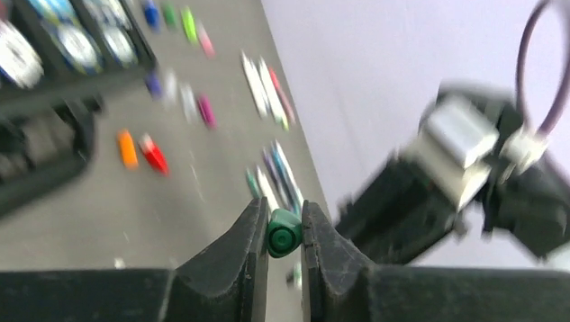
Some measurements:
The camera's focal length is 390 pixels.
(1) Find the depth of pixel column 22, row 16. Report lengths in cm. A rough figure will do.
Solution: About 28cm.
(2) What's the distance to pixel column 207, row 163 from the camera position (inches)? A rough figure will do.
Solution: About 20in.
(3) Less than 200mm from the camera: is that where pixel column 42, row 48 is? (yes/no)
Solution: No.
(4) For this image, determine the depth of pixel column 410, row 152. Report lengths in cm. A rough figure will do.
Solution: About 29cm.
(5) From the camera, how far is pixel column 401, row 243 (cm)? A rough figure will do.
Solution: About 27cm.
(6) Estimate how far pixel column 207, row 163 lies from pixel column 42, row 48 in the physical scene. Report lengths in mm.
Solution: About 243mm.
